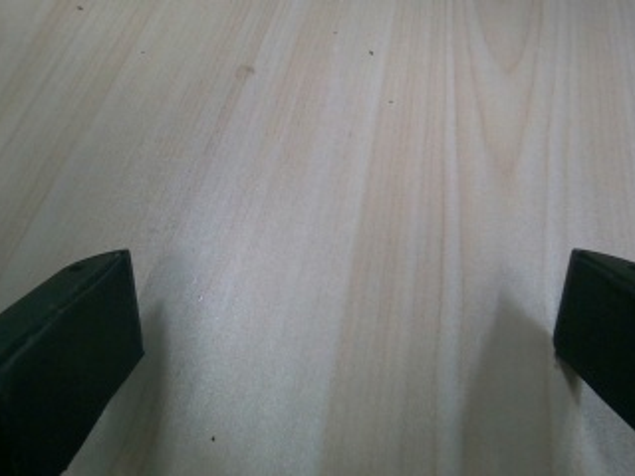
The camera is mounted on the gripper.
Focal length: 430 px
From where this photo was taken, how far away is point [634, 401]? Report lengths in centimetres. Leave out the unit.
6.7

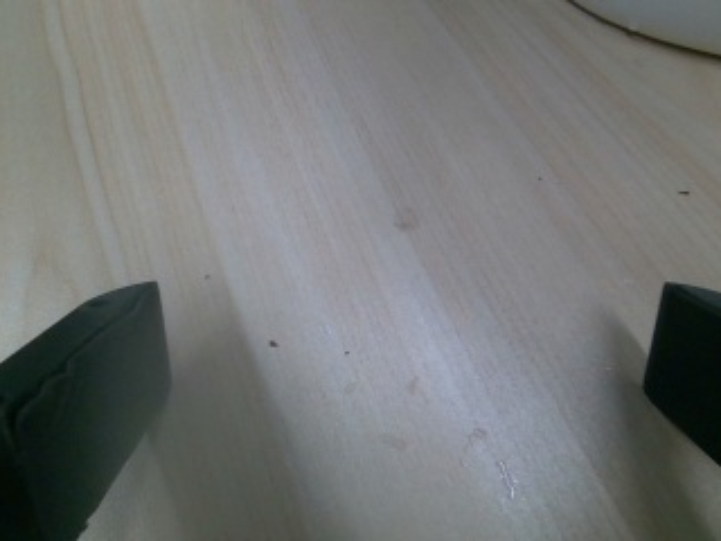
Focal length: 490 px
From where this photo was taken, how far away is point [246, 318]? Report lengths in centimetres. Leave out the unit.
10.3

